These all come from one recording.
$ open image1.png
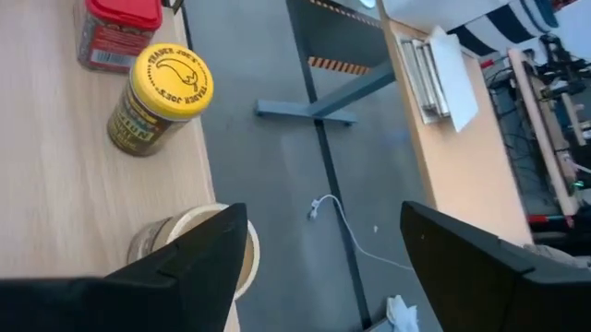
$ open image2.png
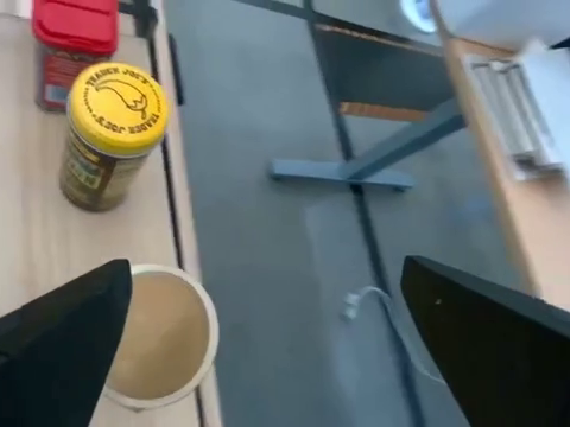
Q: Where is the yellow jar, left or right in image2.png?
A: left
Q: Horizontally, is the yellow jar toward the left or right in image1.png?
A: left
